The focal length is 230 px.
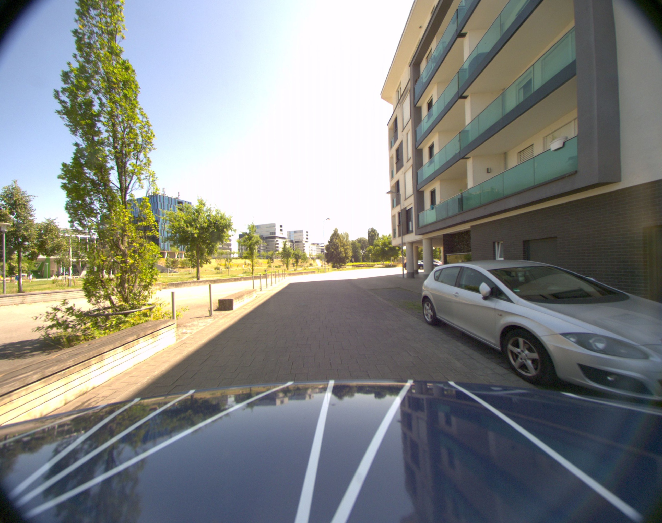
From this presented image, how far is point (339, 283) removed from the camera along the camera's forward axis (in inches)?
711

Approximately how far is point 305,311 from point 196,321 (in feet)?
11.0

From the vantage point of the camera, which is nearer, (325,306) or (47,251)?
(325,306)

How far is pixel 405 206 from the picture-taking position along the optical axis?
19.1 m

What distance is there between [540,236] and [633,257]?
7.71ft

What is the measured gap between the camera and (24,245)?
1683 centimetres

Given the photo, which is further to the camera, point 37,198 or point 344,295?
point 37,198

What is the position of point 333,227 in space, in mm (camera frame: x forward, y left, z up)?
(44873, -223, 7018)

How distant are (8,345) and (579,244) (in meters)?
14.5

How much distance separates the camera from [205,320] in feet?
23.1

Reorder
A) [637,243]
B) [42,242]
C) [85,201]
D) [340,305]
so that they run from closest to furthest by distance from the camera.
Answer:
[85,201], [637,243], [340,305], [42,242]

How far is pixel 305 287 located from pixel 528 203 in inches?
461

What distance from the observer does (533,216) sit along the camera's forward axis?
784 cm

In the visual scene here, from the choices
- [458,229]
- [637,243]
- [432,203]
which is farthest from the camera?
[432,203]

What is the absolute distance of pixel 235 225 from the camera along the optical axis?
20380 mm

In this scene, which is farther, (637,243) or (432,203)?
(432,203)

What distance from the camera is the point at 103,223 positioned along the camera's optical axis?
477 cm

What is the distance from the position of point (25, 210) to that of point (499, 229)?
28.9m

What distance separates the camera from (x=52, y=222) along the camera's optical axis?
17.4m

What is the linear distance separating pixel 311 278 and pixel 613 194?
19.8 meters

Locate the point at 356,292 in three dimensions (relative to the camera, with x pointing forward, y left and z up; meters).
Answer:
(12.43, -1.28, -1.50)

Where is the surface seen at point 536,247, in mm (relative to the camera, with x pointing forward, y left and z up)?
(7869, -6929, 552)

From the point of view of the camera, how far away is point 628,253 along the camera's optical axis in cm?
547
